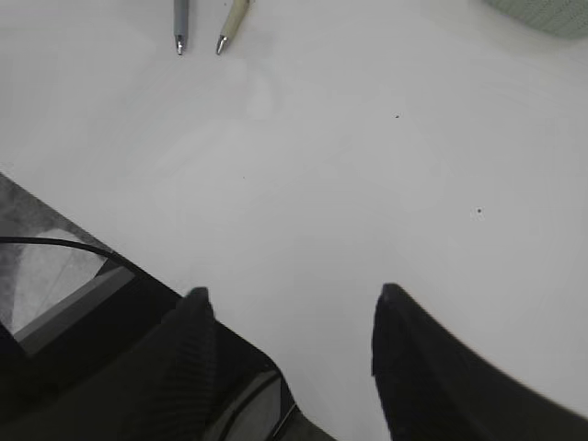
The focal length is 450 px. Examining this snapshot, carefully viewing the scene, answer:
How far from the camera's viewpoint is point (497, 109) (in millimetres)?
381

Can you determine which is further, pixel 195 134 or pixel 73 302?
pixel 73 302

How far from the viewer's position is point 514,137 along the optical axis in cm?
37.7

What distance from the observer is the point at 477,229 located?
375 mm

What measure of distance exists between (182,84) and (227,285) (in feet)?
0.62

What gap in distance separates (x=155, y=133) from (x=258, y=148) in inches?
3.78

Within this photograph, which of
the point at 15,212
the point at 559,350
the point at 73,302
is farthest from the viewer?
the point at 15,212

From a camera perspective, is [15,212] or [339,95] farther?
[15,212]

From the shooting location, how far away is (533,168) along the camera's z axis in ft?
1.23

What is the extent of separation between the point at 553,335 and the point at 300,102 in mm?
282

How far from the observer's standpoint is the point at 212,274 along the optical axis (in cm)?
39.7

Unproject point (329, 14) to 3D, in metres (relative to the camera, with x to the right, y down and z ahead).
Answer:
(0.032, -0.186, 0.402)

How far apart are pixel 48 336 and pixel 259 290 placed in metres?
0.39

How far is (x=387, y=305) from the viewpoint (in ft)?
0.35

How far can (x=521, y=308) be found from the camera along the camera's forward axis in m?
0.37

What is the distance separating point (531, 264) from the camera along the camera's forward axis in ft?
1.21

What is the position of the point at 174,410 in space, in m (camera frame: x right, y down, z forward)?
(-0.022, 0.035, 0.085)

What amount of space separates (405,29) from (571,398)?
33.0 cm

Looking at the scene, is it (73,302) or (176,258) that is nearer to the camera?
(176,258)

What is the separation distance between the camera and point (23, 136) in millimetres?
425

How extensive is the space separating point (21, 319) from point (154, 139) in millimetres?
1051

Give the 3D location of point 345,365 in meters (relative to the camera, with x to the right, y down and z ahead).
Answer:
(0.043, 0.119, 0.379)

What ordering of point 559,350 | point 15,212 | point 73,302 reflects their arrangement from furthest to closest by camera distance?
1. point 15,212
2. point 73,302
3. point 559,350
